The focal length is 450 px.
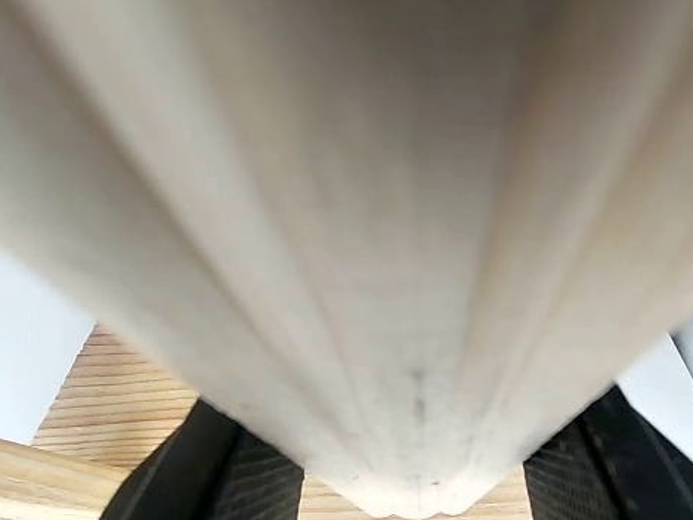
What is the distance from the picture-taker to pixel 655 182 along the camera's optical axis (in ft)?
0.191

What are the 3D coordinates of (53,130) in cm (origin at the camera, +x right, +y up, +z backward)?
(-4.1, 1.8, -7.1)

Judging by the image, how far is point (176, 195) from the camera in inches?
2.76

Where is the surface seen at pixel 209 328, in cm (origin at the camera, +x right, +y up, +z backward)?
(-2.0, -1.0, -6.7)

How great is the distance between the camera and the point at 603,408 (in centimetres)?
6.2

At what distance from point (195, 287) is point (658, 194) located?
0.216 ft

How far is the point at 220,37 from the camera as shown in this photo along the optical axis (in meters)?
0.063

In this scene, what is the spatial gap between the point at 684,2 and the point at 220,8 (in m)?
0.061

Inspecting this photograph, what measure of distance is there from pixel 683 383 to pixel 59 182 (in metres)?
0.249

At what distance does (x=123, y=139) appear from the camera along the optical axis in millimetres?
70

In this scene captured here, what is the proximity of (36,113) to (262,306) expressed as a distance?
4.1 centimetres

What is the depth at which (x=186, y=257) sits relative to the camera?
0.069 m

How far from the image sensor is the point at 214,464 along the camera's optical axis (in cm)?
6.1

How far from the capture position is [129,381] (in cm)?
19.7

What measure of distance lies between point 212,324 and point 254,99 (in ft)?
0.102

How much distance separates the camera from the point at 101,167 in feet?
0.237

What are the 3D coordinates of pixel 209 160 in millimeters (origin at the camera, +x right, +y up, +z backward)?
(-19, 13, -67)
